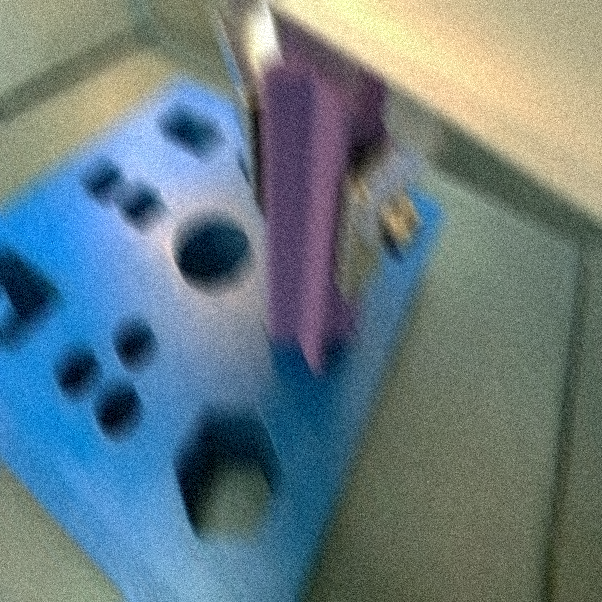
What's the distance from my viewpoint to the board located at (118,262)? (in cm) roughly 20.1 centimetres
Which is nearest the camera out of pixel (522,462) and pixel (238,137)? pixel (522,462)
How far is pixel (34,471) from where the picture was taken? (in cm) roughly 14.3 centimetres
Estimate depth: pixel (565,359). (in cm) roughly 24.9 centimetres
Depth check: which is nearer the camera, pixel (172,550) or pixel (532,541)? pixel (172,550)
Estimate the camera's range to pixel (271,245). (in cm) roughly 14.2 centimetres
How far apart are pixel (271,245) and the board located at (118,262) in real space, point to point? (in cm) roughly 10.6 centimetres
